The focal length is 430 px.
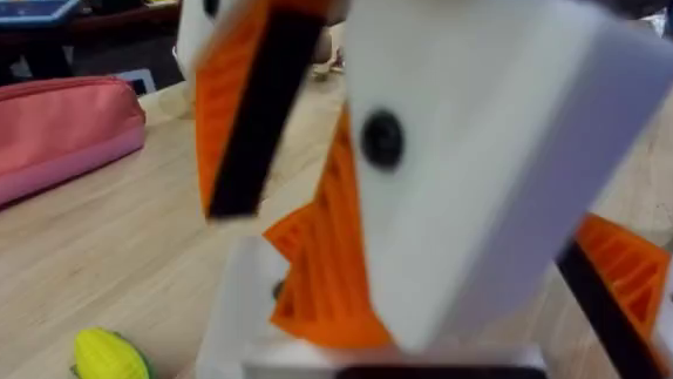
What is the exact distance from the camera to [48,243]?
40.2cm

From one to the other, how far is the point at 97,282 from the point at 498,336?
13.09 inches

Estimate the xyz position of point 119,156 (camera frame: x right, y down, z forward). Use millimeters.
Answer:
(-261, -39, 516)

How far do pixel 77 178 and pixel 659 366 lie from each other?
53.7cm

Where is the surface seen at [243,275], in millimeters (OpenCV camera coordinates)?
(-27, 25, 124)

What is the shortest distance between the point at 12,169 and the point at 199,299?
0.846ft

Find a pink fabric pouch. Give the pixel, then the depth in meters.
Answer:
(41, 132), 0.456 meters

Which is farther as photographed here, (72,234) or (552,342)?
(72,234)

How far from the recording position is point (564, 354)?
1.046 ft

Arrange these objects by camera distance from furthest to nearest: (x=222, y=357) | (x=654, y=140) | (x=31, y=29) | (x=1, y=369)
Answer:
(x=31, y=29), (x=654, y=140), (x=1, y=369), (x=222, y=357)

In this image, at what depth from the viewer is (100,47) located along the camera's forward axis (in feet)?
10.652

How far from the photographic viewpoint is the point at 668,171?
1.712 feet

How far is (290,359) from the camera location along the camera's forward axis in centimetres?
9.9

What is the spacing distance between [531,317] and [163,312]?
0.973 feet

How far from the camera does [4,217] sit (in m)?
0.430

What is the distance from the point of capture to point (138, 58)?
3.079 metres

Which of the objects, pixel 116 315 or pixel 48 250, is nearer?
pixel 116 315

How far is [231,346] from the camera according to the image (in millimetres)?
104
